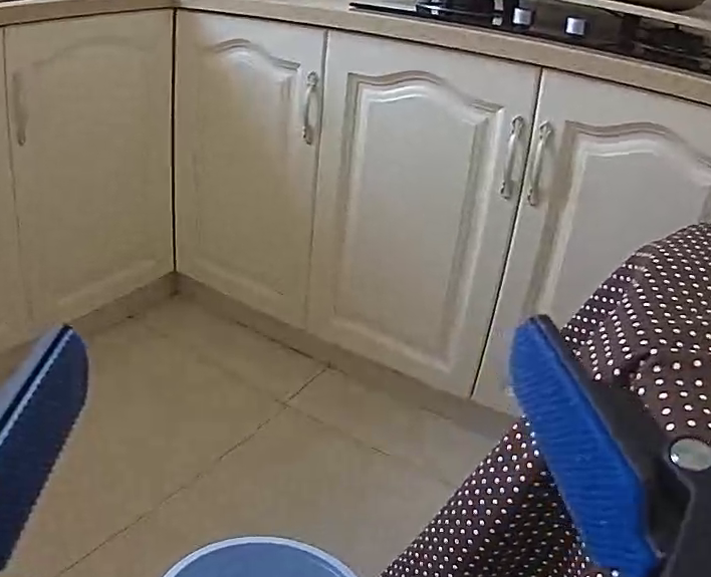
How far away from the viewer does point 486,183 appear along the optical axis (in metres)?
1.01

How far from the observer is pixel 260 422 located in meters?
1.24

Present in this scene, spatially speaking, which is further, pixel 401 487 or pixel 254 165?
pixel 254 165

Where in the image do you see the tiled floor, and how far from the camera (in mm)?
(190, 425), 1200 mm

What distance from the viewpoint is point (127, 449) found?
1.12 m

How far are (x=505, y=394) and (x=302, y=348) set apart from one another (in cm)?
49.4

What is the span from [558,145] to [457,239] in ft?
0.84

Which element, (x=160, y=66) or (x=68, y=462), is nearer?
(x=68, y=462)

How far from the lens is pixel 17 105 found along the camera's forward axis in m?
0.99

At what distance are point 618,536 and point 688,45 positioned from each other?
45.70 inches

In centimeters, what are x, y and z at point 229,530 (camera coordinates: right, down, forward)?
(-20.1, 42.4, 99.7)

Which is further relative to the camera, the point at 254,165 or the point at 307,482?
the point at 254,165

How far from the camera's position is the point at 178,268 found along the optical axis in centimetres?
155.9

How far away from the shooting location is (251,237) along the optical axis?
1.37 meters

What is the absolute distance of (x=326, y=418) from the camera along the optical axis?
1.27 metres

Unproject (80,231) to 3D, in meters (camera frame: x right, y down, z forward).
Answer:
(-0.587, -0.107, 1.241)

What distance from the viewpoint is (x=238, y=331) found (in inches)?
58.55

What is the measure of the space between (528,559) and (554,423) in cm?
34.1
